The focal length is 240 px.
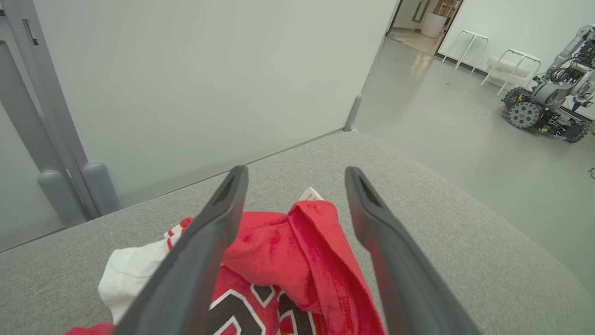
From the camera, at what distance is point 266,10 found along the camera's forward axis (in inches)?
20.39

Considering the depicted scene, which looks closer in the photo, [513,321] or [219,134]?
[513,321]

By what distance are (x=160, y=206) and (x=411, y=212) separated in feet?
1.198

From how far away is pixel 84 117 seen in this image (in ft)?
1.345

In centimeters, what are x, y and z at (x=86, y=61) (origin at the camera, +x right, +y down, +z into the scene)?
(-34.1, -17.1, 36.3)

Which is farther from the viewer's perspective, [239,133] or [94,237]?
[239,133]

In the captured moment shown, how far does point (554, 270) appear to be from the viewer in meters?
0.365

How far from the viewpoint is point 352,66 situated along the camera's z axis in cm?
86.8

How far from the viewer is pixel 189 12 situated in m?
0.420

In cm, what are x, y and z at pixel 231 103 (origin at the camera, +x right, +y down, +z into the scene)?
(-16.7, -16.4, 60.4)

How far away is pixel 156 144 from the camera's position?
0.535m

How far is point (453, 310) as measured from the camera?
5.4cm

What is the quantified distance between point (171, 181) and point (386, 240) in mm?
662

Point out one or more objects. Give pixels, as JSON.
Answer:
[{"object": "garment", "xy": [294, 253]}]

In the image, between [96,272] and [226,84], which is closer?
[96,272]

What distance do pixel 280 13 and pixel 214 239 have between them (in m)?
0.605

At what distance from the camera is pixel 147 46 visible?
1.338ft

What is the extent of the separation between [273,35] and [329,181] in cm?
39.2
